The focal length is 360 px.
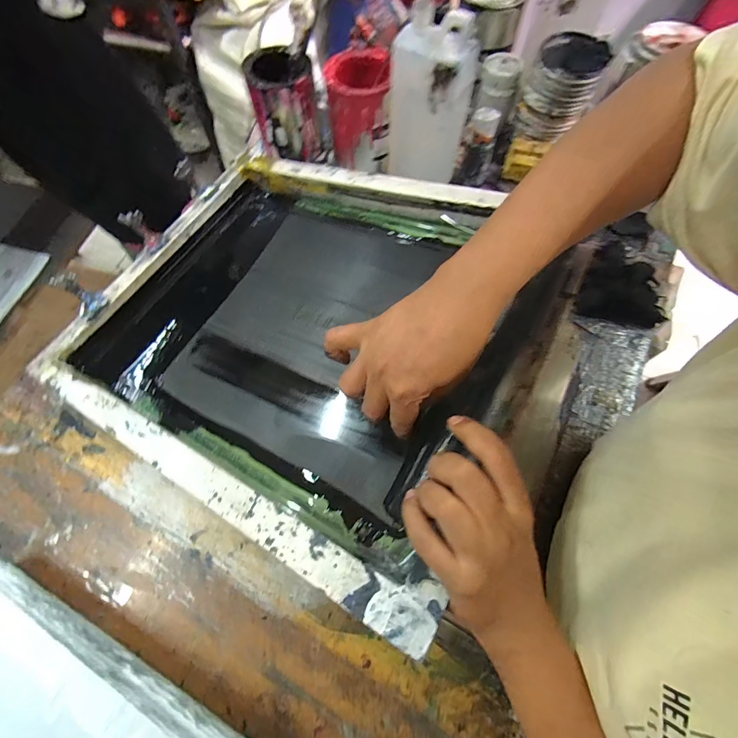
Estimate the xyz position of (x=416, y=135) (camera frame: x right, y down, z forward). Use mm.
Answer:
(82, -407, 625)

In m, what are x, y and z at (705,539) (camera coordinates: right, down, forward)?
(0.199, 0.100, 0.212)

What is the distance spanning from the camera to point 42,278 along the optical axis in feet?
3.297

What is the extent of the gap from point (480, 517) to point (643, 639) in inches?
4.94

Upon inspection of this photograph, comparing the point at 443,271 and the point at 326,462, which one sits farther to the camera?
the point at 326,462

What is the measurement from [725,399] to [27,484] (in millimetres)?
703

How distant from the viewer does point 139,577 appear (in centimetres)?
40.1

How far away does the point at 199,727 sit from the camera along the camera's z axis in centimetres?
31.7

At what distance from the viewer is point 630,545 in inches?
10.40

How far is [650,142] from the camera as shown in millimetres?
247

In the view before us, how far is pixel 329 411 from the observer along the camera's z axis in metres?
0.382

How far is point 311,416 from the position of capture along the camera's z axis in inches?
15.12

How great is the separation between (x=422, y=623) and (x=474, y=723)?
20.3 cm

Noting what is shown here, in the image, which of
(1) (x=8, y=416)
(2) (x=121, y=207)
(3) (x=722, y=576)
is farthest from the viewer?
(2) (x=121, y=207)

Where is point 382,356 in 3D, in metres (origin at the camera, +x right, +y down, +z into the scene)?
(0.010, -0.010, 0.277)

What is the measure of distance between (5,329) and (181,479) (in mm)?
1029

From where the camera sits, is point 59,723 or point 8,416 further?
point 8,416

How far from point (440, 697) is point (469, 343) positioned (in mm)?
349

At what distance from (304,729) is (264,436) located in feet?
0.926

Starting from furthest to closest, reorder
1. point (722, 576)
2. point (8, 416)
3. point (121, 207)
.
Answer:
point (121, 207) → point (8, 416) → point (722, 576)

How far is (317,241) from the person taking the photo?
0.532 m

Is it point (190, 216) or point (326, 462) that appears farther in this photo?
point (190, 216)

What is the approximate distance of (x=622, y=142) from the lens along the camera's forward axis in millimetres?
252
